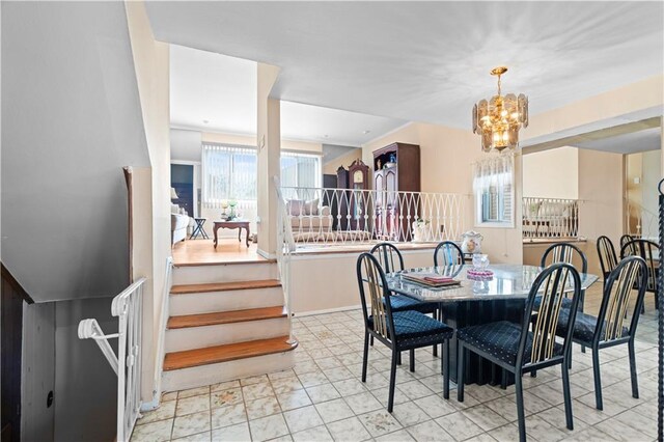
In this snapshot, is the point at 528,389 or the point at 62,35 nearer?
the point at 62,35

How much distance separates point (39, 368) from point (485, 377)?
351cm

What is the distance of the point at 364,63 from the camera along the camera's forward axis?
109 inches

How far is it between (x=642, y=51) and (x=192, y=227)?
739 centimetres

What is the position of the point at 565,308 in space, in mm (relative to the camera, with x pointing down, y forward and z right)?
(699, 2494, 1866)

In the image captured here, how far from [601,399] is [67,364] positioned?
412 cm

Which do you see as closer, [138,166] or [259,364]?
[138,166]

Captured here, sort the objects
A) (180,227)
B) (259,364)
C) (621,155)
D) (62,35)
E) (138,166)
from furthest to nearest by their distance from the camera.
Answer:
1. (621,155)
2. (180,227)
3. (259,364)
4. (138,166)
5. (62,35)

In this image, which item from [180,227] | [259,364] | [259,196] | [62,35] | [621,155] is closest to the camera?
[62,35]

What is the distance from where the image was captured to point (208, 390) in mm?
2186

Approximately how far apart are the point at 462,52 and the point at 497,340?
2185mm

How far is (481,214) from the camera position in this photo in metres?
4.93

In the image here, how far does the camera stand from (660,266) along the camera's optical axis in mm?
1321

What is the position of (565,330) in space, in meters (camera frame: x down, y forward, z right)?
(0.68, 1.95, 1.46)

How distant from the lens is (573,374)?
2.36 meters

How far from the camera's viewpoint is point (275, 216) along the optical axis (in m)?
3.35

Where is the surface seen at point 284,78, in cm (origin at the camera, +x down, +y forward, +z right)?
(-139, 305, -46)

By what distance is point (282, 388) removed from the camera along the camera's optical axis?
2199 millimetres

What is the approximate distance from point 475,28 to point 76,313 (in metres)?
4.10

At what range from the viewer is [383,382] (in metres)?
2.27

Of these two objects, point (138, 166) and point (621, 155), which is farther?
point (621, 155)

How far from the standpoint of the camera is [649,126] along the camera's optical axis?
3.36 metres

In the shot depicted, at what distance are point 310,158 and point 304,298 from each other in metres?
5.16
